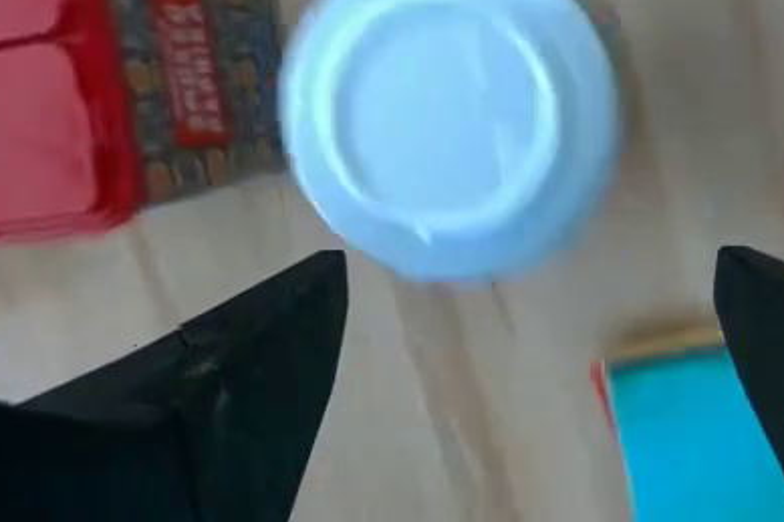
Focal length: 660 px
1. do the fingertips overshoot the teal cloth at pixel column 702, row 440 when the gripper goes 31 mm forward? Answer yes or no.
no
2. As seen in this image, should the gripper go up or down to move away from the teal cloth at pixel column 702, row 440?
up
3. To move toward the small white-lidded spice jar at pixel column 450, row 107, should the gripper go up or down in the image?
up
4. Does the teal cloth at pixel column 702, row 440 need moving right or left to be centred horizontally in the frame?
left
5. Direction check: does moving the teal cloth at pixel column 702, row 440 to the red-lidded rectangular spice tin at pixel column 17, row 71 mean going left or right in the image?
left
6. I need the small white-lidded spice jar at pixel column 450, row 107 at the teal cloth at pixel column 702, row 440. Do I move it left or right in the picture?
right
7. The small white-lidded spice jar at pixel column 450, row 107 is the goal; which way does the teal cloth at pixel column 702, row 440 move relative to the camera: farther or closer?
closer
